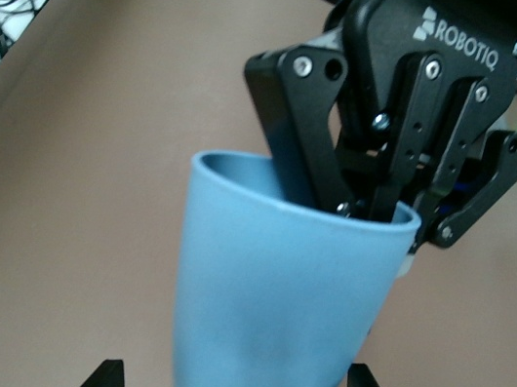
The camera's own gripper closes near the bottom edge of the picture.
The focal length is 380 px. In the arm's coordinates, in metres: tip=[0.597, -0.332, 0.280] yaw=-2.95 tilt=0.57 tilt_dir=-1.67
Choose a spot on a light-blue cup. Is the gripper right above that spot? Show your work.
Light-blue cup: at (284, 282)
Where the gripper would land: (236, 368)
Gap right in the image ≈ 0.008 m
Gap up in the image ≈ 0.020 m
Image right, in the arm's axes = (cos(yaw), sin(yaw)) = (cos(-2.95), sin(-2.95)) = (-0.982, -0.190)
Image up, in the arm's axes = (-sin(yaw), cos(yaw)) = (0.190, -0.982)
Move = gap right * image right + gap up * image up = 0.008 * (-0.982, -0.190) + 0.020 * (0.190, -0.982) = (-0.004, -0.021) m
Goal = tip + move = (0.597, -0.332) + (-0.004, -0.021) = (0.593, -0.353) m
Length of the move = sqrt((-0.004)^2 + (-0.021)^2) = 0.021 m
Lined up (within 0.02 m)? 0.021 >= 0.02, so no
